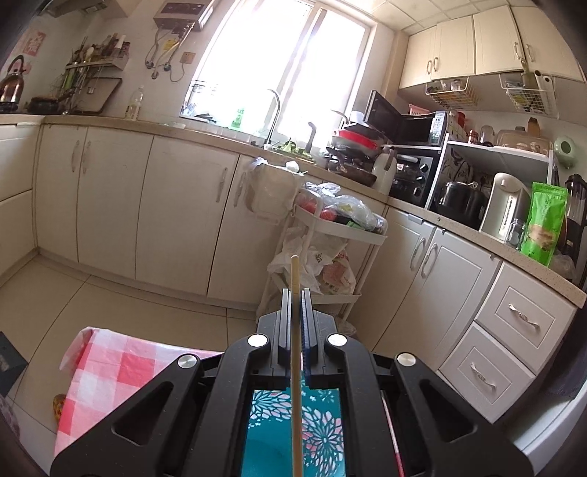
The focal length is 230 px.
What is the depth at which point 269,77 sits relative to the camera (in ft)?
4.211

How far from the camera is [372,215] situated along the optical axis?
2.515ft

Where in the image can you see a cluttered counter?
[459, 220]

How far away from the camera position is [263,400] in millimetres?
184

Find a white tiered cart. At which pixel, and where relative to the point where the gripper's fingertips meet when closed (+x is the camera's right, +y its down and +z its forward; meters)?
(338, 235), offset (0.156, -0.047, 0.623)

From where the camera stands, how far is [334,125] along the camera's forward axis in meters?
1.483

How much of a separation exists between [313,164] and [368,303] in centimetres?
71.6

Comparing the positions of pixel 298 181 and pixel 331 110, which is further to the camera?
pixel 331 110

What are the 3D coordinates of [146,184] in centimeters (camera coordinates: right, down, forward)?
(-59.8, -22.1, 77.2)

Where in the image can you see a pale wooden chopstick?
(294, 273)

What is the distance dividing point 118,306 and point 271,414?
97.6 centimetres

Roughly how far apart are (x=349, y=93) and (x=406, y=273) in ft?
4.576

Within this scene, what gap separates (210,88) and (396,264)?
1.528m

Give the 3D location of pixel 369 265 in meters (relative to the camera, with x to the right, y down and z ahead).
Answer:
(0.338, 0.116, 0.935)

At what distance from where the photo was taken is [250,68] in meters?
1.224

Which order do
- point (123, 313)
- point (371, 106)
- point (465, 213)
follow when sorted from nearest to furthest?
point (123, 313), point (465, 213), point (371, 106)

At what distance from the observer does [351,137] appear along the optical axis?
1150mm

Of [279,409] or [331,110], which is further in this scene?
[331,110]

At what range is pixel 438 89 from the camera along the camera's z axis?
0.972 meters

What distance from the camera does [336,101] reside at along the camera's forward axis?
4.760ft
